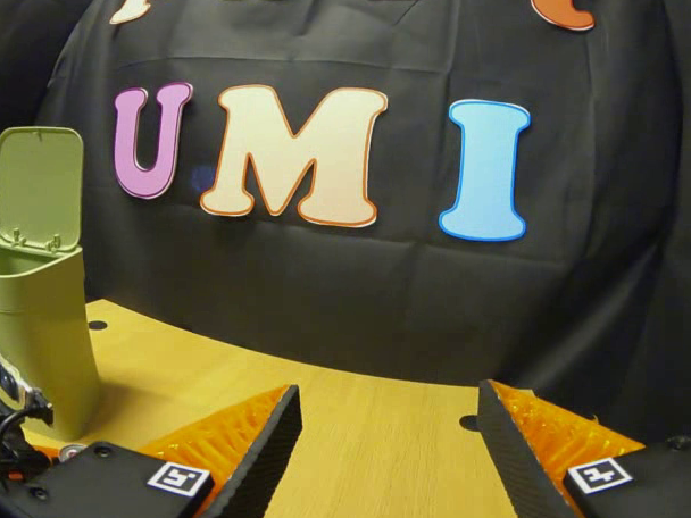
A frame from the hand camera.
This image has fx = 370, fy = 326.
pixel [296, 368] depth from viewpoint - 71.4 cm
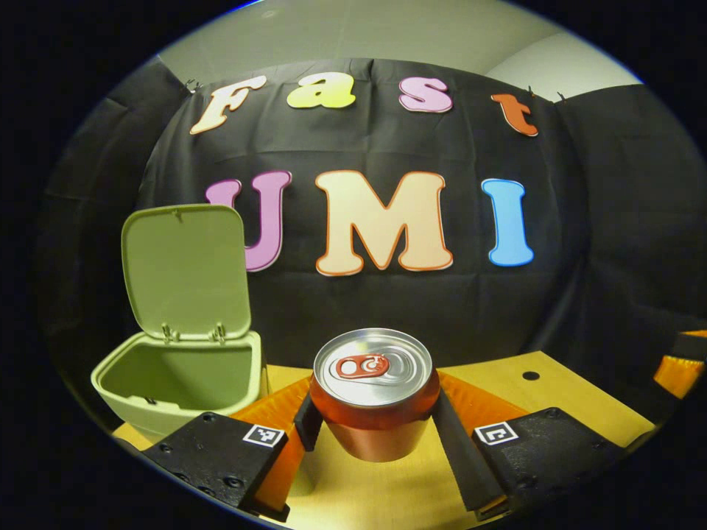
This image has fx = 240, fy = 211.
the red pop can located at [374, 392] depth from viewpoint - 8.8 cm
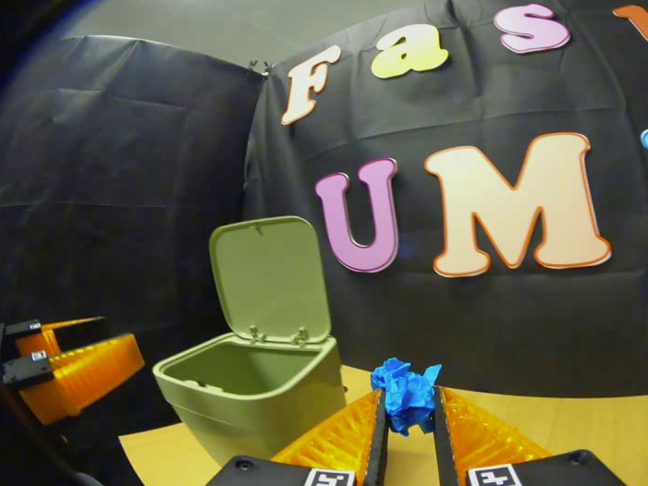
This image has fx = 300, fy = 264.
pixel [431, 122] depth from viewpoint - 61.5 cm
